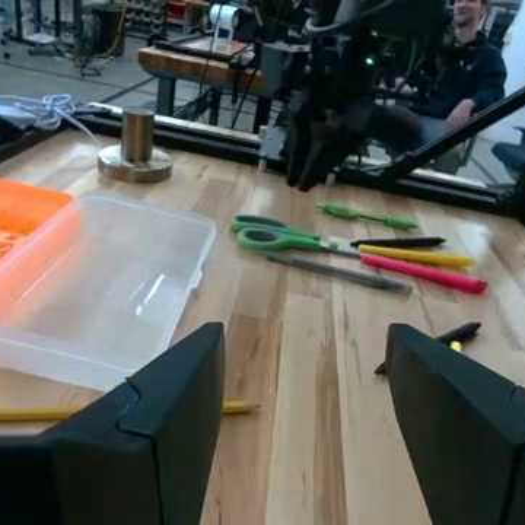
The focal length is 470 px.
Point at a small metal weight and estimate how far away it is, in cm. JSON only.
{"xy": [131, 161], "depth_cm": 60.9}
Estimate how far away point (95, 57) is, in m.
4.688
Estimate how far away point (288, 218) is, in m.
0.585
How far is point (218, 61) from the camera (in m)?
1.745
